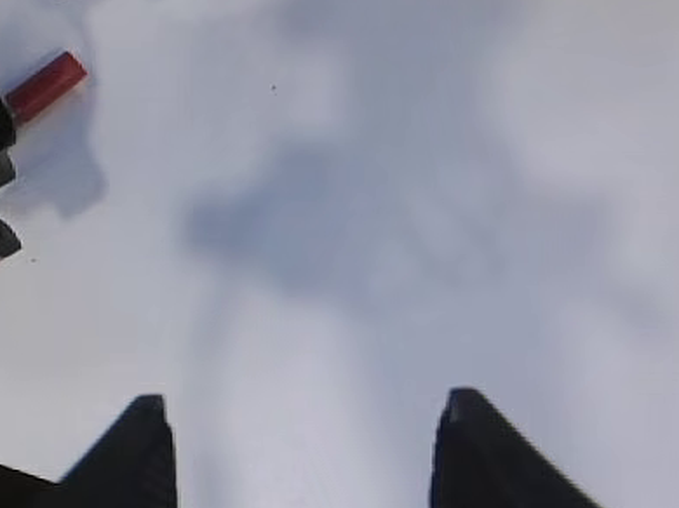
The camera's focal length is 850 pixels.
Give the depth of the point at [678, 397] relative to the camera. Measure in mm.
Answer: I'd estimate 340 millimetres.
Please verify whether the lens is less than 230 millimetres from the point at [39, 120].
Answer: no
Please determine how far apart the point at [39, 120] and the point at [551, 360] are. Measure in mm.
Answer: 230 millimetres
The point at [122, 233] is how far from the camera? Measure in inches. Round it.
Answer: I'd say 14 inches.
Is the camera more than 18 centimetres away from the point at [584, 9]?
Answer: yes
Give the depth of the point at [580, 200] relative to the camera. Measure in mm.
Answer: It's about 349 millimetres away.
